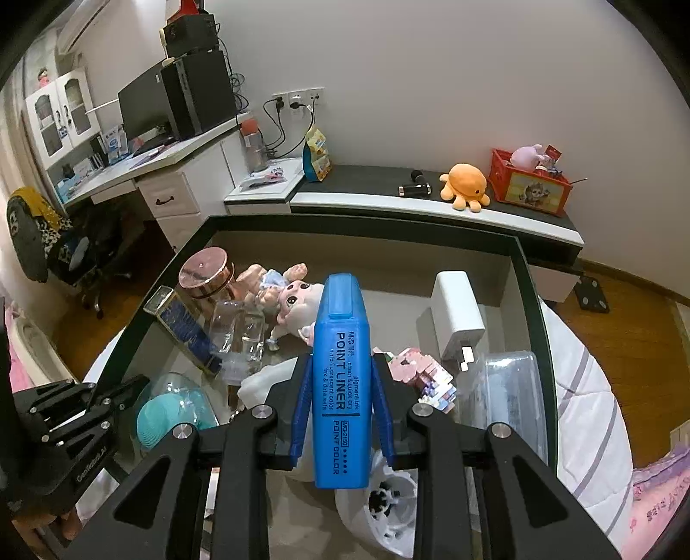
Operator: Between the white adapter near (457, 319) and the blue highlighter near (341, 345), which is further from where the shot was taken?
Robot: white adapter
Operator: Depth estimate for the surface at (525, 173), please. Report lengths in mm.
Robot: 733
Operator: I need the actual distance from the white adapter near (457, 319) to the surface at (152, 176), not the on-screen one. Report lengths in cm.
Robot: 109.6
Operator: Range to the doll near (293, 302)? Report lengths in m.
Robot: 0.177
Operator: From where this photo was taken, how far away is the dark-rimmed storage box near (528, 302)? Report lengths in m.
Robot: 0.142
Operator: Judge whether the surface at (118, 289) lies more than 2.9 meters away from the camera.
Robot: Nope.
